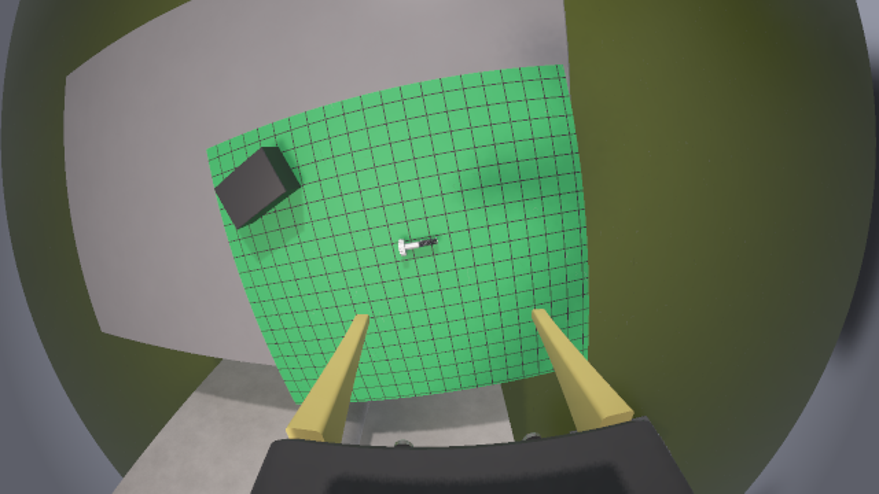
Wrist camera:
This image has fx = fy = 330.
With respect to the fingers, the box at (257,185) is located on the left.
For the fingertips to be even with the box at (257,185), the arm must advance 6.8 in.
